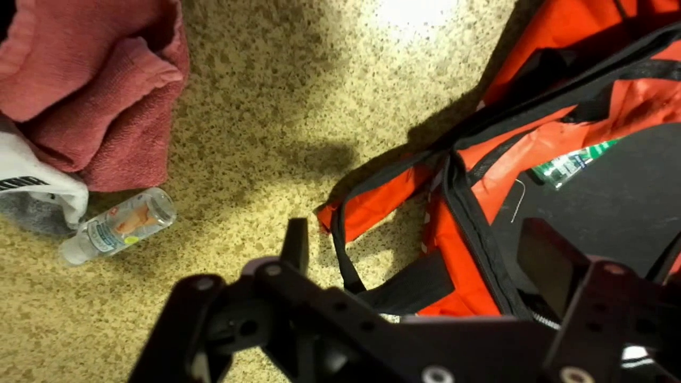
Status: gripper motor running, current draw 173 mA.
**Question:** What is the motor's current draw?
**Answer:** The gripper motor is drawing 173 mA.

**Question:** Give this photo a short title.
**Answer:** Open bag on a speckled surface

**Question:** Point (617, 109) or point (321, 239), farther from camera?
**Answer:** point (321, 239)

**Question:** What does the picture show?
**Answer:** A black gripper is above a speckled tan surface with an open red-orange and black bag, a small clear bottle, a reddish cloth and a white and grey fabric item.

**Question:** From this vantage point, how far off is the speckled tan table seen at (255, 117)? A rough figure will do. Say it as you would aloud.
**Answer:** three hundred twenty-two millimetres

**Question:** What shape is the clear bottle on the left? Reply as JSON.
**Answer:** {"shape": "cylindrical"}

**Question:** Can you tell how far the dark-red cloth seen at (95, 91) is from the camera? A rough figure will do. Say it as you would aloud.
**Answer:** two hundred fifty-five millimetres

